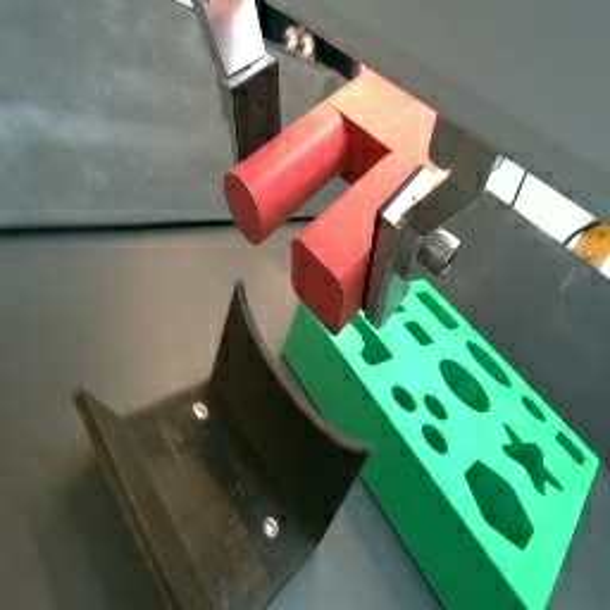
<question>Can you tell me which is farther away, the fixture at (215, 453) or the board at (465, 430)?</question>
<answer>the board</answer>
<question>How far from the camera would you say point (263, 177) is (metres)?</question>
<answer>0.136 metres</answer>
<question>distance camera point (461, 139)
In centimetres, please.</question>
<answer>9.8 centimetres</answer>
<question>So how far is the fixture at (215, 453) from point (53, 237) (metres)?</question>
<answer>0.212 metres</answer>
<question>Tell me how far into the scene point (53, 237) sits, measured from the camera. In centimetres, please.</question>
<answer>32.1 centimetres</answer>
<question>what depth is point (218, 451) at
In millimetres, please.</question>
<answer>245 millimetres</answer>
